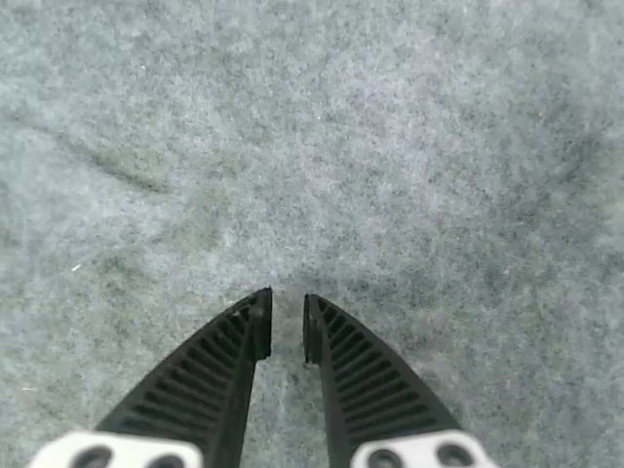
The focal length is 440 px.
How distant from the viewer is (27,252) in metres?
0.139

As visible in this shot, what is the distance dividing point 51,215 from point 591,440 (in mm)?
185

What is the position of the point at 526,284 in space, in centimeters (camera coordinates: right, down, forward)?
(6.6, 1.6, 14.2)

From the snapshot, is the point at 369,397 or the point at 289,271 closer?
the point at 369,397

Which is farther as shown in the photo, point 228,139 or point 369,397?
point 228,139

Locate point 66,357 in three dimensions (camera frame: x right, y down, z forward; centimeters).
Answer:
(-7.9, 3.8, 13.6)

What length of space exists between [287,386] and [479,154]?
0.321ft

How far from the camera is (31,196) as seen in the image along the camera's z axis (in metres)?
0.141

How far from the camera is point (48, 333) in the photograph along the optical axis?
0.450 feet

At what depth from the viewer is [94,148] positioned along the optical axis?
14.3 cm

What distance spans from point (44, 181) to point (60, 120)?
0.021 metres

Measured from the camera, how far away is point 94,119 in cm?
14.4

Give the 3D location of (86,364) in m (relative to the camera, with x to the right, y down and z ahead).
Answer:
(-0.073, 0.040, 0.136)

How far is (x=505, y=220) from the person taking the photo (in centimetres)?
14.4

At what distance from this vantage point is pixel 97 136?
144mm

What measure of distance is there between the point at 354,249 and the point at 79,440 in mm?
92

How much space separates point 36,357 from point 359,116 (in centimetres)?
12.8

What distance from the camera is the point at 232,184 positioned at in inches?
5.64

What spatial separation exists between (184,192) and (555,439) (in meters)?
0.141

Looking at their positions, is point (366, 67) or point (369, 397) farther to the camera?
point (366, 67)

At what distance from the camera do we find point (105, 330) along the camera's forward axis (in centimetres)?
13.8
